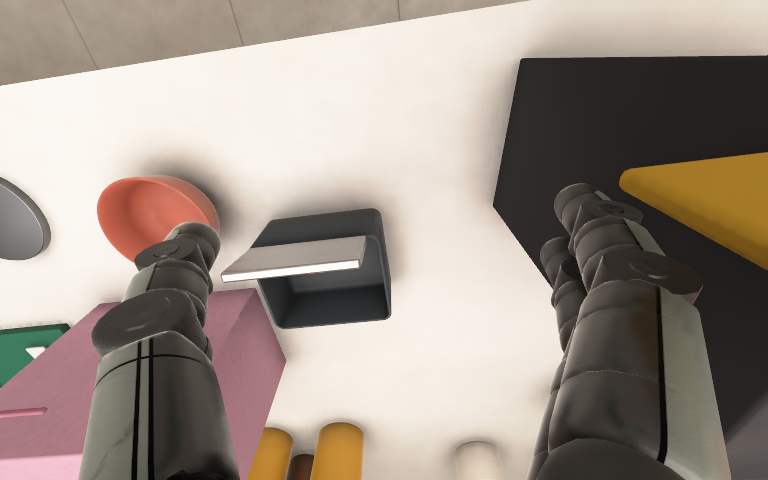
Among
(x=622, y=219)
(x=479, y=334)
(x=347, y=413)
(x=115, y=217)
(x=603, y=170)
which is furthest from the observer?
(x=347, y=413)

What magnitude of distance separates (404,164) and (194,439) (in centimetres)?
27.3

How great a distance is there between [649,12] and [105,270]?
1.887 feet

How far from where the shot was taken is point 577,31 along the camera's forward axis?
0.246m

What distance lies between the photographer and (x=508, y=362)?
1.427ft

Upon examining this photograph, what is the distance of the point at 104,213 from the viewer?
28.1 cm

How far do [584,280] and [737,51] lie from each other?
0.327m

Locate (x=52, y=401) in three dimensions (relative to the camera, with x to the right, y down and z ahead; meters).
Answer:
(-0.279, 0.136, 0.266)

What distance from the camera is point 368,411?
0.494 meters

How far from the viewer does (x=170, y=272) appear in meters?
0.093

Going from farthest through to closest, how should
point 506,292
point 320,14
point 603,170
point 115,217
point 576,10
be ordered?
1. point 320,14
2. point 506,292
3. point 115,217
4. point 576,10
5. point 603,170

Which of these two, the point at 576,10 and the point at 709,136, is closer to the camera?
the point at 709,136

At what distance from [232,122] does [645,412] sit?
0.320 metres

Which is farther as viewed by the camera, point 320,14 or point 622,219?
point 320,14

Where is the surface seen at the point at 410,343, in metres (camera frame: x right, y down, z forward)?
(0.035, 0.137, 0.418)

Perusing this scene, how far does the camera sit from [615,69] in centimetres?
14.8

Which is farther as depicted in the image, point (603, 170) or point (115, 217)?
point (115, 217)

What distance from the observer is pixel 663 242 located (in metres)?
0.122

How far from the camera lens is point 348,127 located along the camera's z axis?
0.927 ft

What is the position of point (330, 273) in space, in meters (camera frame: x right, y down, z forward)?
(-0.061, 0.038, 0.359)

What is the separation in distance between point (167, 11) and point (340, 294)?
1.011 metres

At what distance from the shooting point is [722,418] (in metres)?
0.100

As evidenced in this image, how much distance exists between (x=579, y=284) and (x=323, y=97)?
0.246 meters
